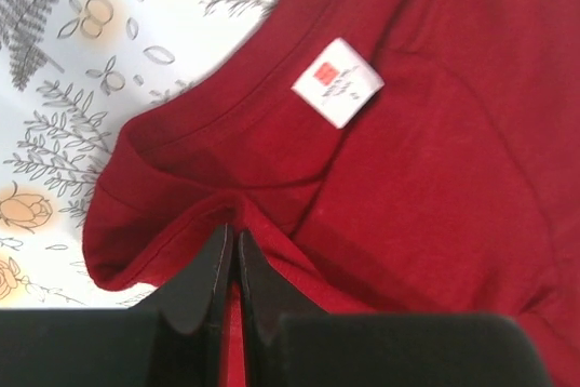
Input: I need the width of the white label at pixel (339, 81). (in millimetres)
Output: approximately 27 millimetres
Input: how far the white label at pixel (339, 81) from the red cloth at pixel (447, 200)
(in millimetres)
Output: approximately 95 millimetres
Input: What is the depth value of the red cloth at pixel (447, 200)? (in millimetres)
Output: approximately 216 millimetres
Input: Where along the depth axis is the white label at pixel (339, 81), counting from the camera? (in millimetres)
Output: approximately 171 millimetres
